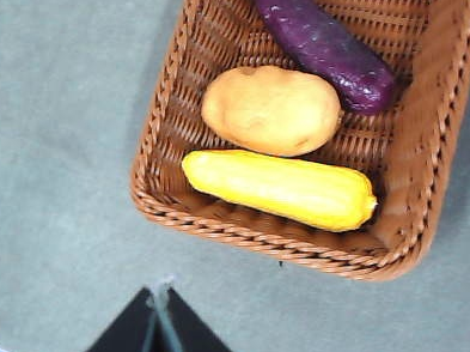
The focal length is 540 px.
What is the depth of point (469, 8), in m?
0.329
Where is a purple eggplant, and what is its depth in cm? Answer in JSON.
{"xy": [310, 29], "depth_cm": 36.7}
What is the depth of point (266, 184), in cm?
35.6
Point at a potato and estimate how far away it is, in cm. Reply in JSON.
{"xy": [273, 110], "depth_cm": 34.4}
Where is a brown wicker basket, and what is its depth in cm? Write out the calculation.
Pixel: (456, 65)
Edge pixels: (175, 29), (464, 101)
Apparent size = √((464 − 175)² + (101 − 29)²) = 298 px
Actual size ≈ 19.3 cm
Depth = focal length × actual size / apparent size = 540 × 19.3 / 298 = 35.0 cm
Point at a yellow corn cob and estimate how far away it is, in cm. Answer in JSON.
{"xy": [280, 187], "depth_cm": 35.2}
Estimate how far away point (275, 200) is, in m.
0.354
